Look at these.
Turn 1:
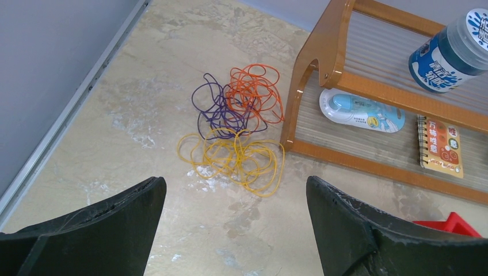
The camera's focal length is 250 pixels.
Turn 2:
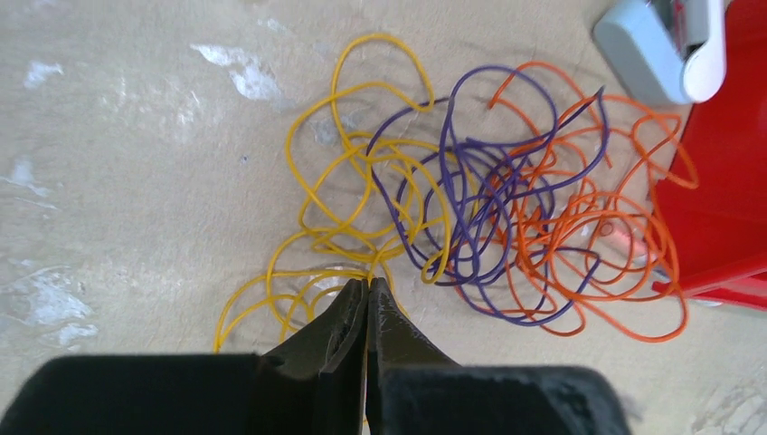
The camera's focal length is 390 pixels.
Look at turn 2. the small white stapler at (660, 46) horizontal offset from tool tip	right by 13.8cm
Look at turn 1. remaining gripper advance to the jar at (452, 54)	15.7cm
